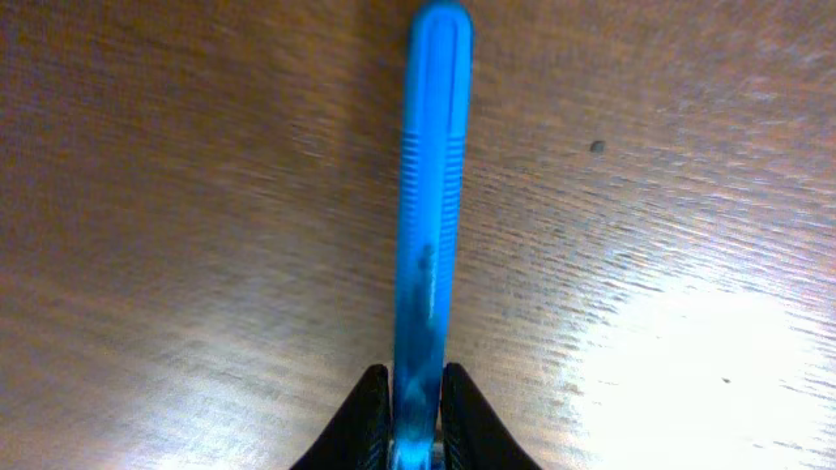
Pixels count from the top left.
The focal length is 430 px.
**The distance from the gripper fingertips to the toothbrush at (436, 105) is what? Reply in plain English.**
The gap from the gripper tips to the toothbrush is around 6.1 cm.

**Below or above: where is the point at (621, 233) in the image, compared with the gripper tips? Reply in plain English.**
The point at (621, 233) appears above the gripper tips in the image.

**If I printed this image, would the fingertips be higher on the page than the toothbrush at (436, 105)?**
No.

